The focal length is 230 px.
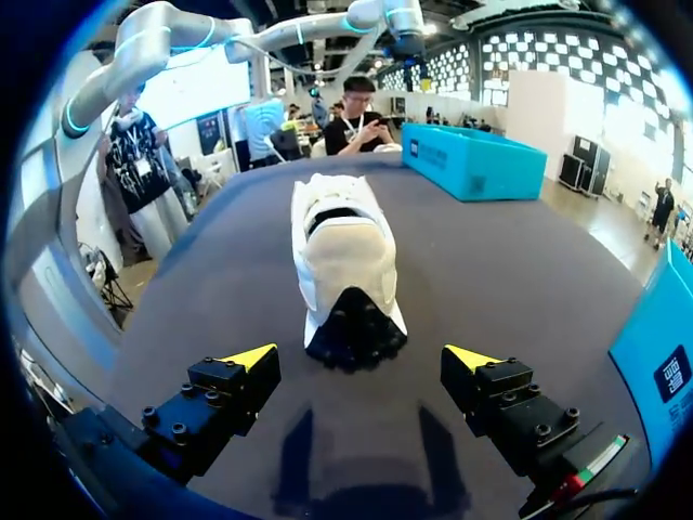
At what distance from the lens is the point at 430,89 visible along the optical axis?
15.639 ft

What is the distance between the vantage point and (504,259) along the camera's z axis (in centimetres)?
28.9

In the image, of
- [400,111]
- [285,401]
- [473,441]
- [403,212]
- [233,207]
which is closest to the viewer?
[473,441]

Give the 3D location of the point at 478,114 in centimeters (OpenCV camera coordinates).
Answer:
(320.1, -417.7, 462.8)

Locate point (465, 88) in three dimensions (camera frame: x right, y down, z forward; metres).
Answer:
(2.837, -4.878, 4.336)

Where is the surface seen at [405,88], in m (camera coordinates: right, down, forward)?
(1.262, -5.106, 4.985)

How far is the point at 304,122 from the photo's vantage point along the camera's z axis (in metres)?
3.994

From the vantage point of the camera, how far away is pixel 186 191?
2.319 meters

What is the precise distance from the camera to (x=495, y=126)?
14.645 ft

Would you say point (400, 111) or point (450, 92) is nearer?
point (450, 92)

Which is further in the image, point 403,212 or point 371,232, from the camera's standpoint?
point 403,212

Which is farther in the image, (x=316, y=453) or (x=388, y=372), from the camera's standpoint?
(x=388, y=372)

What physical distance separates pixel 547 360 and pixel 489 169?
404 mm

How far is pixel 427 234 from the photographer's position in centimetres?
34.4

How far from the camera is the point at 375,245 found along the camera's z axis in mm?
138

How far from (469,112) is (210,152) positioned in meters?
6.590

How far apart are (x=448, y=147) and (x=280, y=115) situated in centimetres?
291.4

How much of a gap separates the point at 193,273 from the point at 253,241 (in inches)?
4.75

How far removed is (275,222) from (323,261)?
0.313 m

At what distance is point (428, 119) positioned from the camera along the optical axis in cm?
532.4

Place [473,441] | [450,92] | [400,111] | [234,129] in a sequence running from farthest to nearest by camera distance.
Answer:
[400,111]
[450,92]
[234,129]
[473,441]

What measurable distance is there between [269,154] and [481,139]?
287.9 centimetres

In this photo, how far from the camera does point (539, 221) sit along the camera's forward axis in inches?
15.14
